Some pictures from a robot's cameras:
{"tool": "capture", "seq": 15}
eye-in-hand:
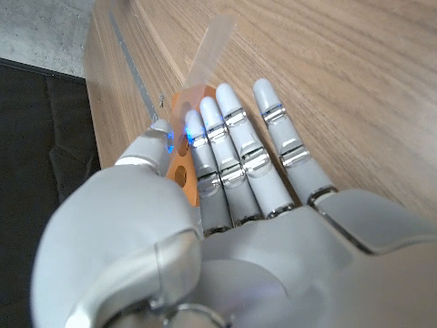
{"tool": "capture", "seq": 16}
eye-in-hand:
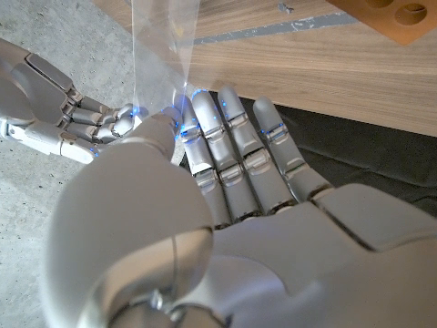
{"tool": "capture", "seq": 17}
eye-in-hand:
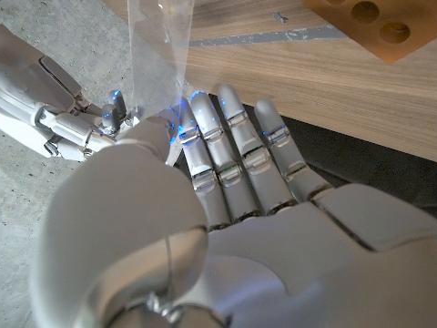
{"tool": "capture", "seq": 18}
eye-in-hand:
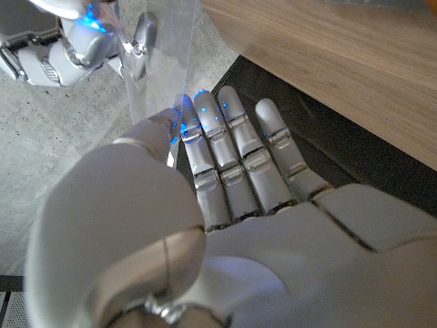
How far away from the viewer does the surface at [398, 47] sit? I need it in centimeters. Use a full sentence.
From the lens, the surface at [398, 47] is about 24 centimetres away.
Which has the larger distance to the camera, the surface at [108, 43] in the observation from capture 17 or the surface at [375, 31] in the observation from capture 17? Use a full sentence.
Of the surface at [108, 43] in the observation from capture 17 and the surface at [375, 31] in the observation from capture 17, the more remote from the camera is the surface at [108, 43] in the observation from capture 17.
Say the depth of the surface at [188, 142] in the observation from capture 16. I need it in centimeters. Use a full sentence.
The camera sees the surface at [188, 142] in the observation from capture 16 at a depth of 13 centimetres.
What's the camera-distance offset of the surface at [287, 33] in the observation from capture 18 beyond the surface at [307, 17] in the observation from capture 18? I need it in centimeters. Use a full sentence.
Taking the surface at [307, 17] in the observation from capture 18 as the reference, the surface at [287, 33] in the observation from capture 18 is farther away by 8 centimetres.
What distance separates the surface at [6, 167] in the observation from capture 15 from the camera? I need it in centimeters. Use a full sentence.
The surface at [6, 167] in the observation from capture 15 appears at a camera distance of 40 centimetres.
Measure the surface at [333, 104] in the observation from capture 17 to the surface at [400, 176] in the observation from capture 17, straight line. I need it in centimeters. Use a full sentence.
Going straight from the surface at [333, 104] in the observation from capture 17 to the surface at [400, 176] in the observation from capture 17 covers 18 centimetres.
